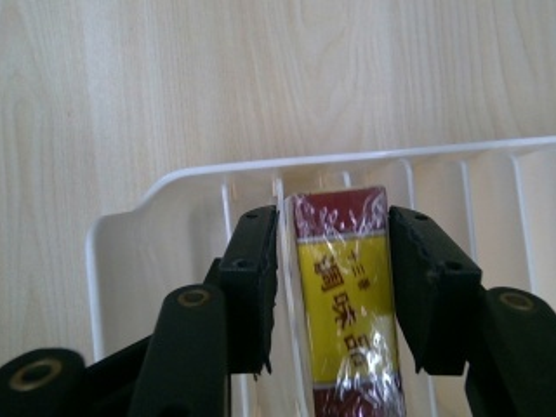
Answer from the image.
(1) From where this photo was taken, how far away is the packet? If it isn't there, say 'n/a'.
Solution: The depth is 0.086 metres.
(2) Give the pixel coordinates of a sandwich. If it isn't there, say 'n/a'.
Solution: n/a
